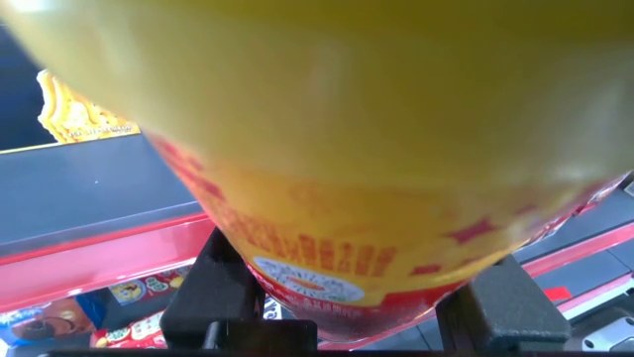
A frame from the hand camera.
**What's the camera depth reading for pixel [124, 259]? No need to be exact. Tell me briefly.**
Maybe 22 centimeters.

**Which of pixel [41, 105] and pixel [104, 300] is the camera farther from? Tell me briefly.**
Pixel [104, 300] is the more distant one.

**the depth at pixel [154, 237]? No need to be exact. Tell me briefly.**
Its depth is about 22 centimeters.

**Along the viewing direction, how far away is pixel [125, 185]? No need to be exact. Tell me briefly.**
26 centimeters from the camera.

